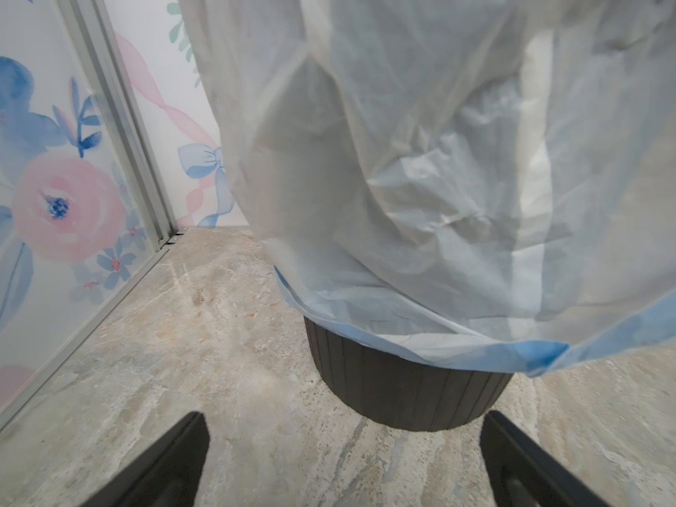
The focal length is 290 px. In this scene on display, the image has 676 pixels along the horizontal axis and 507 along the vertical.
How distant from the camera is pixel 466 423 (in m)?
0.206

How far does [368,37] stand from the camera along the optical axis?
0.053 meters

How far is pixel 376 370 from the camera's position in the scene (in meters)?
0.175

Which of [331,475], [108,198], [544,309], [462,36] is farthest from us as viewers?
[108,198]

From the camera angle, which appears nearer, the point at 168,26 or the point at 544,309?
the point at 544,309

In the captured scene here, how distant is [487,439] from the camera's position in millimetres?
88

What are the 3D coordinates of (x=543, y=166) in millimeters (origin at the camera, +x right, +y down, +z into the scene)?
(60, -24, 83)

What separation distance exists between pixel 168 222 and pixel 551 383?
0.553 meters

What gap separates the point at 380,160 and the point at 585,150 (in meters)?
0.067

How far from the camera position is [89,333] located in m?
0.302

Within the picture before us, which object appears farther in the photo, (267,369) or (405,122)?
(267,369)

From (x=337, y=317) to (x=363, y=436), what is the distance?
0.380 ft

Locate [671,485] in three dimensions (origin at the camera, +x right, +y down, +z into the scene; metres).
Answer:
(0.208, 0.135, 0.170)

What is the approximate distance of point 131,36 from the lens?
1.255 ft

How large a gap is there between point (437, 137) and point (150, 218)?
1.691 feet

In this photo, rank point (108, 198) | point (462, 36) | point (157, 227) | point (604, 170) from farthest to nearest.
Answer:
point (157, 227) → point (108, 198) → point (604, 170) → point (462, 36)

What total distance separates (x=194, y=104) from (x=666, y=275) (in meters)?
0.497

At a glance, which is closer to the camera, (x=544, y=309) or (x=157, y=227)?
(x=544, y=309)

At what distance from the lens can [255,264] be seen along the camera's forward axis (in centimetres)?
39.4

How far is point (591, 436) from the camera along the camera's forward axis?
0.641ft

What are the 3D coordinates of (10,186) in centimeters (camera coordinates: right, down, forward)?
(-32.5, -6.3, 29.5)

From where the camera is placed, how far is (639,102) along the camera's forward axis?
0.082m

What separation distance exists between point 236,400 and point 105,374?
130 mm
